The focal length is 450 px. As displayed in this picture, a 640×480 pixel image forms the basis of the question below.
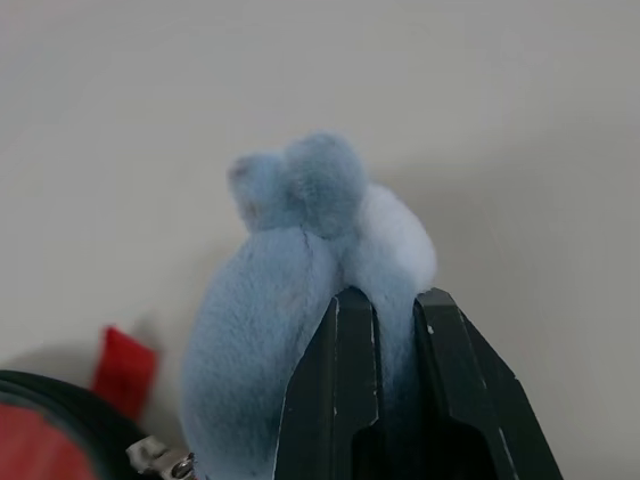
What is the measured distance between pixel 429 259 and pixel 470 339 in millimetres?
27

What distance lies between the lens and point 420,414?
0.073 meters

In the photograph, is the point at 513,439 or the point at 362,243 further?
the point at 362,243

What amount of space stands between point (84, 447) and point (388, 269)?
0.111 meters

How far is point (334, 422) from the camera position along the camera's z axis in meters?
0.060

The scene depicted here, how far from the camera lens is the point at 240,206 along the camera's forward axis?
0.102m

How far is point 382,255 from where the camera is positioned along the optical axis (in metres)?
0.090

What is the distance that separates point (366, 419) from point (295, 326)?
0.028 metres

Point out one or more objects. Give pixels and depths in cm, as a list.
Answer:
- small grey-blue plush charm (302, 275): 9.0 cm

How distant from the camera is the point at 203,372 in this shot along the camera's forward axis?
0.275 feet

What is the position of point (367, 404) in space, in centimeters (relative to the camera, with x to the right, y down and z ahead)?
(0.7, 2.3, 6.2)

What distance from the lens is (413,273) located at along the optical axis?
8.8 cm

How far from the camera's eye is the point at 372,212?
98 mm

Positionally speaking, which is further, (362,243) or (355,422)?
(362,243)

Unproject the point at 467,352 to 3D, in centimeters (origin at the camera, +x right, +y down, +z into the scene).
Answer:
(2.3, 1.8, 6.9)

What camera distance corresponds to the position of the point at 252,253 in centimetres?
9.6

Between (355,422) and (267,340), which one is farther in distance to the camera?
(267,340)

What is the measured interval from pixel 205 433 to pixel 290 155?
6.0 centimetres
